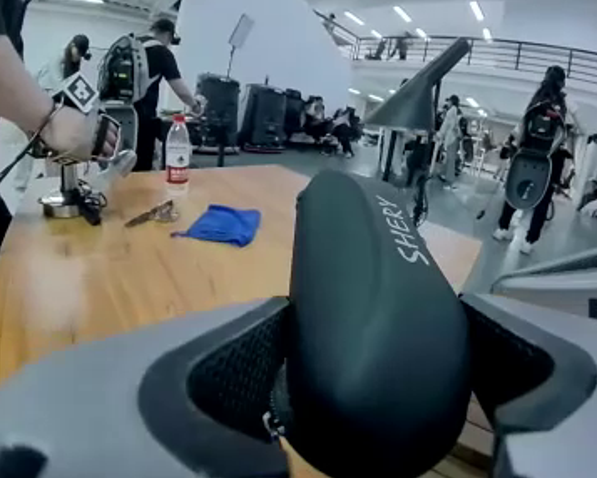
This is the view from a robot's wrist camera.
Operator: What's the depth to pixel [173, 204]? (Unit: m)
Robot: Roughly 0.636 meters.
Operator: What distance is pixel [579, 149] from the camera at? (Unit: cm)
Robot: Roughly 310.9 centimeters.
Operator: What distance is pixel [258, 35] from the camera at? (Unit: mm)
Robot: Roughly 3190 millimeters.
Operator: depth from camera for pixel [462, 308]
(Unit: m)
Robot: Roughly 0.093 meters.
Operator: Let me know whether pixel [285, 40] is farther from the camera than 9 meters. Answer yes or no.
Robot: No.
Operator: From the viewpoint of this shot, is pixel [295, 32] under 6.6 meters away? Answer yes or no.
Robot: Yes.
